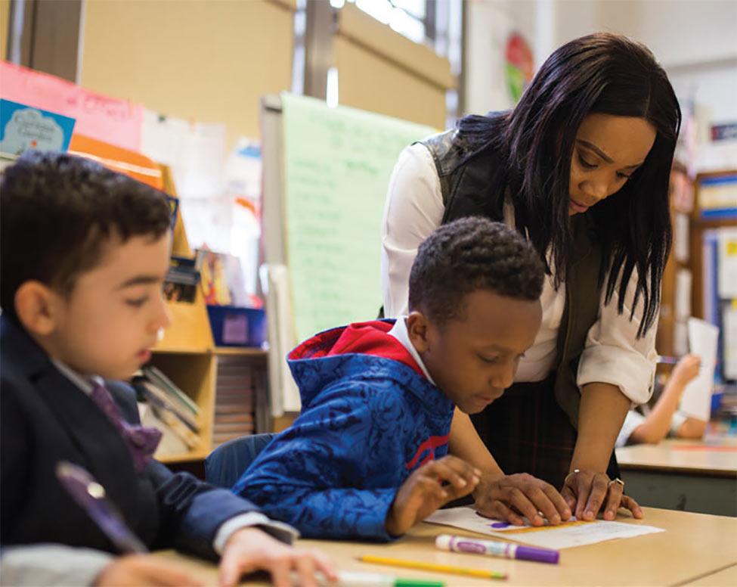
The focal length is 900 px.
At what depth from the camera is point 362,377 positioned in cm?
111

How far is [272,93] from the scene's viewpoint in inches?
150

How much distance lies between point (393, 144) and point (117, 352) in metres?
2.74

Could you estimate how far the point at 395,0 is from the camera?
458 centimetres

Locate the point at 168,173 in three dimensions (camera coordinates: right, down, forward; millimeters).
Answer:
(-644, -385, 2910)

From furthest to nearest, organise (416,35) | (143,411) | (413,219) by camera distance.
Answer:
(416,35) > (143,411) > (413,219)

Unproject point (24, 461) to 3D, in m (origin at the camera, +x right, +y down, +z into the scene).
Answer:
(-0.28, 0.14, 0.74)

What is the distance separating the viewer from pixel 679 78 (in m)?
6.18

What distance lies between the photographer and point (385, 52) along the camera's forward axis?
4.35m

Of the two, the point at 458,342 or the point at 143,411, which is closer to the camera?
the point at 458,342

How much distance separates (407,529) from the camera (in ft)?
3.46

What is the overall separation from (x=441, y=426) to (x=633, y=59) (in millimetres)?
709

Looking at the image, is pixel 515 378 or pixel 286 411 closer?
pixel 515 378

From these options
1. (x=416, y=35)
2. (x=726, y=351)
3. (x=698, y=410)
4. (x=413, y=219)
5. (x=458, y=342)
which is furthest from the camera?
(x=726, y=351)

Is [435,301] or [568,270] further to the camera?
[568,270]

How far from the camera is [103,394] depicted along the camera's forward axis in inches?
34.6

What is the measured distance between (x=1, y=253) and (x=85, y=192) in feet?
0.30

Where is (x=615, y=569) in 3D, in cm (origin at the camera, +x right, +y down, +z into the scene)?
(26, 29, 96)

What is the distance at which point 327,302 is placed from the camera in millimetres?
3104

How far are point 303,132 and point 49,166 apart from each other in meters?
2.36

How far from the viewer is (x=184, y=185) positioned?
3301mm

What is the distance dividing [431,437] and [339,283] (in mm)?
1996

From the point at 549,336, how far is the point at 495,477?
1.12ft
